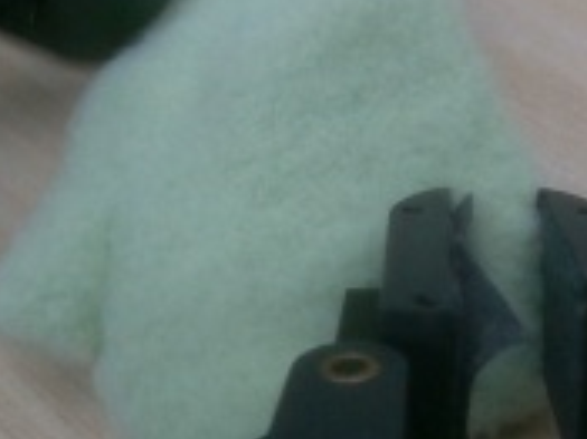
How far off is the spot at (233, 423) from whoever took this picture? 0.087 metres
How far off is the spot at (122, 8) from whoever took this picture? 0.119 metres
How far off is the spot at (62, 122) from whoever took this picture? 0.157 metres
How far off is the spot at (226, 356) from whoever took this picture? 0.088 metres
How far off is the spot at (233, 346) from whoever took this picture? 0.088 metres
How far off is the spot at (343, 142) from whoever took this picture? 0.094 metres
